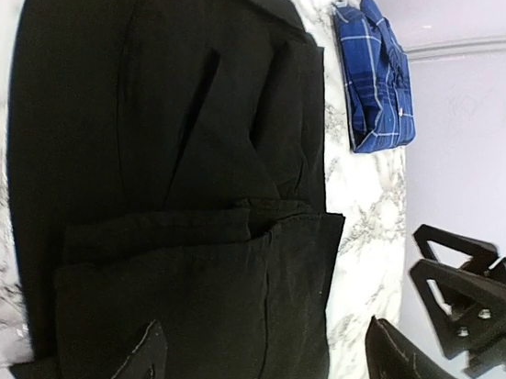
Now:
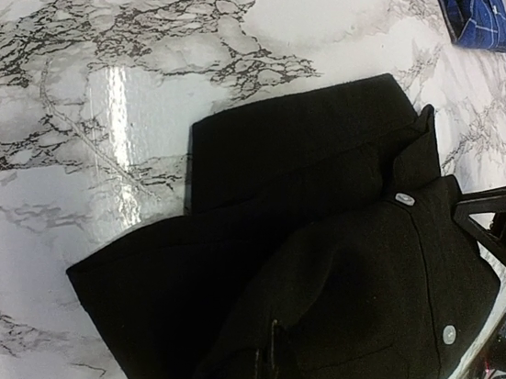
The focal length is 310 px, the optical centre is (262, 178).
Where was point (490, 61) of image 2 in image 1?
[387, 154]
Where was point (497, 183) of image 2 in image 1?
[375, 268]
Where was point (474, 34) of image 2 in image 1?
[374, 142]
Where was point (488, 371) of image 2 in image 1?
out of view
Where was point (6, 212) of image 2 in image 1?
out of view
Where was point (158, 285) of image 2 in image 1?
out of view
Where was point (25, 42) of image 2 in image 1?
out of view
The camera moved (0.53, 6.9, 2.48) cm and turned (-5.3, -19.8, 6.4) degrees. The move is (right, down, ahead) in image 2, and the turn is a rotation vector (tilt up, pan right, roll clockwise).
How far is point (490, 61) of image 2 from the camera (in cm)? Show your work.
Match in image 1: (387, 154)
Lens distortion: too large to triangulate
Estimated depth ≈ 37.9 cm
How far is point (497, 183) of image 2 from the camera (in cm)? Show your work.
Match in image 1: (375, 268)
Lens distortion: too large to triangulate
Estimated depth ≈ 35.7 cm
